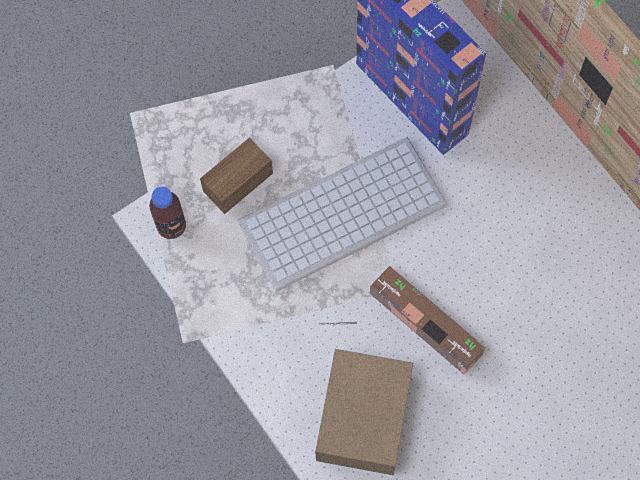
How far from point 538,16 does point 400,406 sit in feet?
2.018

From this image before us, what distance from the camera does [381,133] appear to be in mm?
2272

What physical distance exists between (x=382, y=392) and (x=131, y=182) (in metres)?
1.125

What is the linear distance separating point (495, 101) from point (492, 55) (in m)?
0.082

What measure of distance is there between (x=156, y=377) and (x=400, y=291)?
2.883 ft

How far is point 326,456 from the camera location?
6.718 feet

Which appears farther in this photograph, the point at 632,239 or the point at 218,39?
the point at 218,39

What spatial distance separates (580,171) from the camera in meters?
2.246

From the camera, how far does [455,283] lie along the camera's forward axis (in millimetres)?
2187

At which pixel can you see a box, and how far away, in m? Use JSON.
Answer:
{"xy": [427, 320], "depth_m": 2.126}

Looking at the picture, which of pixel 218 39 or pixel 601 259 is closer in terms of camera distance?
pixel 601 259

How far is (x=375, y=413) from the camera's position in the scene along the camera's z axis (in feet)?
6.714

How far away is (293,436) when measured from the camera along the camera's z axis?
2.111m

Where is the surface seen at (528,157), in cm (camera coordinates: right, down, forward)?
(33.0, -13.1, 225.5)

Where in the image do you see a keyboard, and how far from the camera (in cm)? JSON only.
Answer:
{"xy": [341, 213], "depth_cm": 220.9}

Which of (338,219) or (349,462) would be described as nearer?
(349,462)

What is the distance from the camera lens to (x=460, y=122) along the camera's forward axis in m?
2.180

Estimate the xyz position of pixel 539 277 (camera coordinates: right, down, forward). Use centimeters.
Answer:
(33.7, 5.8, 218.8)

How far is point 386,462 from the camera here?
6.636 ft
